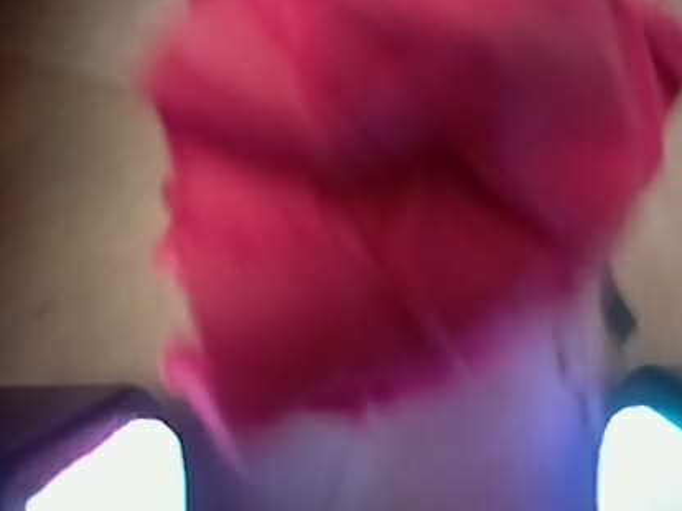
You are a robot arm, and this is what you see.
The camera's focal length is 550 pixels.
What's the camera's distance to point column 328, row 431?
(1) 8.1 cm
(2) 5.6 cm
(1)

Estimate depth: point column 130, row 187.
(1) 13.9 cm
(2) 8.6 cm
(2)

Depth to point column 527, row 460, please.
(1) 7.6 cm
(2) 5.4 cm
(1)

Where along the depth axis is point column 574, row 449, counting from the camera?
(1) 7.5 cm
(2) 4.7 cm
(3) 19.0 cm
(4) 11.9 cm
(1)

